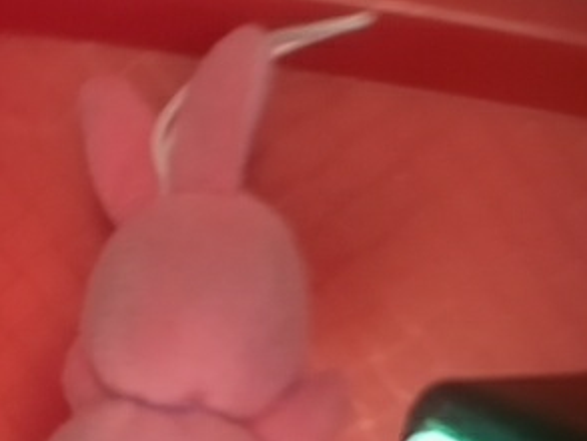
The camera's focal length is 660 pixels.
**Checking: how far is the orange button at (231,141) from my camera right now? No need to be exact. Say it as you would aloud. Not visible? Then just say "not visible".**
not visible

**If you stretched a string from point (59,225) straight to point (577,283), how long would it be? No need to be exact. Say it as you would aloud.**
nine centimetres

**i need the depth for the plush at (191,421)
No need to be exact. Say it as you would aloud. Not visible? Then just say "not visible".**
eight centimetres

